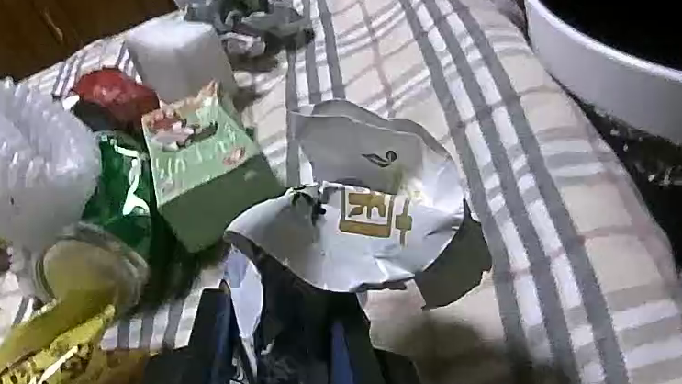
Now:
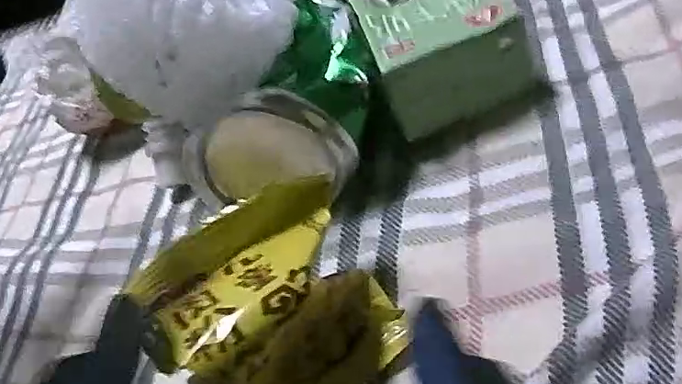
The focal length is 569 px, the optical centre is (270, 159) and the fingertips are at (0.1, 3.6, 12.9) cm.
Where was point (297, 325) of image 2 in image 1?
[86, 379]
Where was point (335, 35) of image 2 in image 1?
[131, 178]
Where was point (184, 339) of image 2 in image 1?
out of view
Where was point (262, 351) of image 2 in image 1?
out of view
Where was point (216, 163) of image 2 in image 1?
[50, 277]
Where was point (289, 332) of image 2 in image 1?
out of view
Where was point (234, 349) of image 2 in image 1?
out of view
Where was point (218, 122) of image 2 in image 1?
[48, 248]
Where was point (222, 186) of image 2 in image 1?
[56, 293]
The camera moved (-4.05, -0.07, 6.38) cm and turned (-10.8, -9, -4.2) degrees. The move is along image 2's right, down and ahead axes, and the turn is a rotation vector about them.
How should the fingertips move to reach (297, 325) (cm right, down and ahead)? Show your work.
Match in image 1: (86, 379)
Lens distortion: too large to triangulate
Depth ≈ 12.2 cm
Right of the camera = (x - centre x) * depth / focal length = (297 - 270) * 12.2 / 569 = 0.6 cm
Down from the camera = (y - centre y) * depth / focal length = (325 - 159) * 12.2 / 569 = 3.6 cm
From the fingertips = (right, down, depth) - fingertips = (0.6, 3.6, 12.2) - (0.1, 3.6, 12.9) = (0.5, 0.0, -0.7) cm
Would the fingertips close on that exact spot? yes
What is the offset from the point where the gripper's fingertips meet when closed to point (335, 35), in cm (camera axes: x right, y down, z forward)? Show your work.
Match in image 1: (131, 178)
Lens distortion: small
Without the rotation = (131, 178) rotated by (10.8, 9, 4.2) degrees = (225, 64)
Shift in x = 225 - 335 = -110 px
Pixels from centre = 225 - 270 = -45 px
Depth = (focal length * move right - pixels from centre * move ahead) / shift = (569 * (-4.05) - (-45) * 6.38) / (-110) = (-2304.45 - (-287.1)) / (-110) = -2017.35 / (-110) = 18.3 cm
Right of the camera = (x - centre x) * depth / focal length = (335 - 270) * 18.3 / 569 = 2.1 cm
Down from the camera = (y - centre y) * depth / focal length = (35 - 159) * 18.3 / 569 = -4.0 cm
From the fingertips = (right, down, depth) - fingertips = (2.1, -4.0, 18.3) - (0.1, 3.6, 12.9) = (2.0, -7.6, 5.4) cm
Would the fingertips close on that exact spot? no
